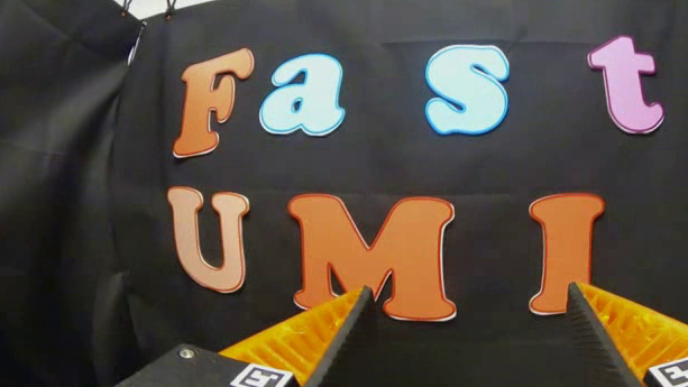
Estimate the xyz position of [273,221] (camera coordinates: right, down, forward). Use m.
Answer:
(-0.157, 0.072, 0.795)

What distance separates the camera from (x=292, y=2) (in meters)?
0.867

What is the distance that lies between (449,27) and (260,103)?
482 millimetres

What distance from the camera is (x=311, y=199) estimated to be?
76.1cm

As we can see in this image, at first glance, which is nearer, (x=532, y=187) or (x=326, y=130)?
(x=532, y=187)

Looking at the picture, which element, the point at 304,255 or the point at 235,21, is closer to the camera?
the point at 304,255

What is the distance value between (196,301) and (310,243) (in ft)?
1.379

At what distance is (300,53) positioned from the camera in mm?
827

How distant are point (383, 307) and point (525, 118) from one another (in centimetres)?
51.1

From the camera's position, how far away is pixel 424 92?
702 millimetres

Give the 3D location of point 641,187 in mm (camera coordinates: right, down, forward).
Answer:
(552, 9, 532)

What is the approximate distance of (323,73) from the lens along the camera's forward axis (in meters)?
0.789

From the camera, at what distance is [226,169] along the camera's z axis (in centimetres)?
86.3

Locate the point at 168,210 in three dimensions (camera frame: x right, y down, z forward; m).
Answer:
(-0.490, 0.071, 0.935)

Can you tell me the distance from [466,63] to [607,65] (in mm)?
310

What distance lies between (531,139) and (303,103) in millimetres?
493

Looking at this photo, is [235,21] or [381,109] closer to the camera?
[381,109]

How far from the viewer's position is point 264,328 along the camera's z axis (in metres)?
0.802

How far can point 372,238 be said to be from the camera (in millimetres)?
711

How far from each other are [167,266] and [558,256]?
3.141 ft

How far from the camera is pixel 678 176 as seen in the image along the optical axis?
0.500 m
